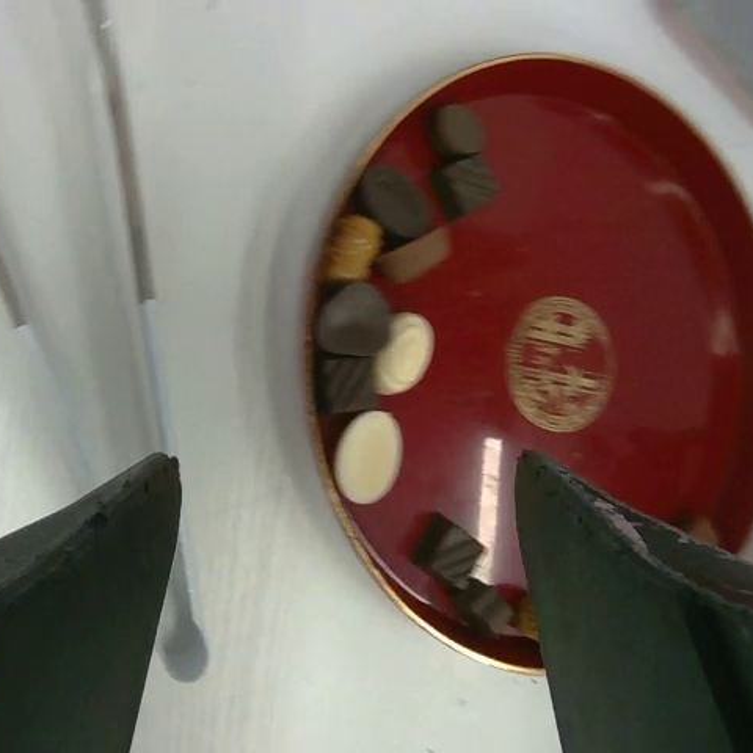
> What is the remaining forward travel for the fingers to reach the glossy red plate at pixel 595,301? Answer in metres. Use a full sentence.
The forward distance from the fingertips along the gripper's axis to the glossy red plate at pixel 595,301 is 0.182 m.
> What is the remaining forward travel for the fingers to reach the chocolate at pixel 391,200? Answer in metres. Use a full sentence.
The forward distance from the fingertips along the gripper's axis to the chocolate at pixel 391,200 is 0.167 m.
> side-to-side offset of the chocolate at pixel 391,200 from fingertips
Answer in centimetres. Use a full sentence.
With respect to the gripper tips, the lateral displacement of the chocolate at pixel 391,200 is 1.9 cm right.
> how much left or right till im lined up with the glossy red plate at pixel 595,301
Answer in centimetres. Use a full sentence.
Centering the tool tip on the glossy red plate at pixel 595,301 calls for a sideways translation of 13.3 cm right.
